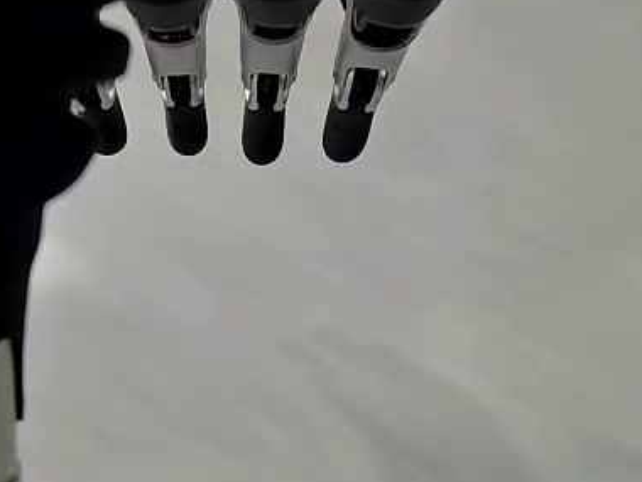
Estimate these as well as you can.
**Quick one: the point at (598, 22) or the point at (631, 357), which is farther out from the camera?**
point at (598, 22)

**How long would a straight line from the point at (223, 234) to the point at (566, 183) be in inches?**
11.4

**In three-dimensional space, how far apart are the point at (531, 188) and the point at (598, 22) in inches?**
7.5

